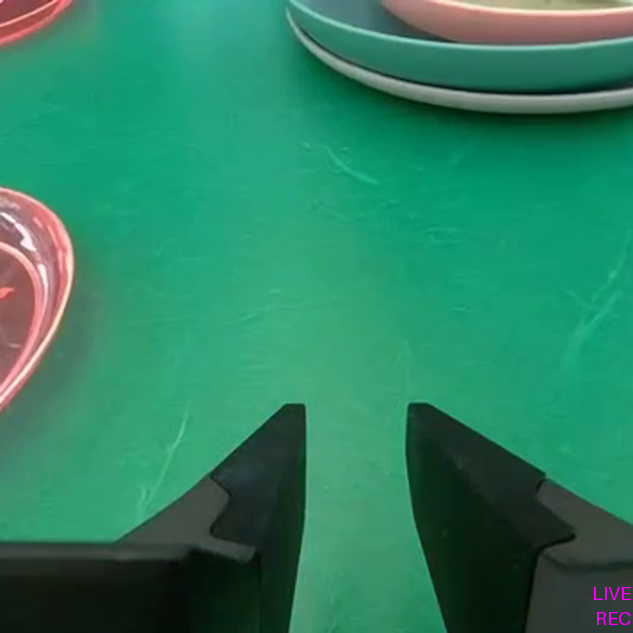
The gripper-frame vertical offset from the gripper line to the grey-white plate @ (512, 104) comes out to 6.1 centimetres up.
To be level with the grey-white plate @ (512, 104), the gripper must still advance 15.2 centimetres.
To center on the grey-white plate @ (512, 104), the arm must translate right.
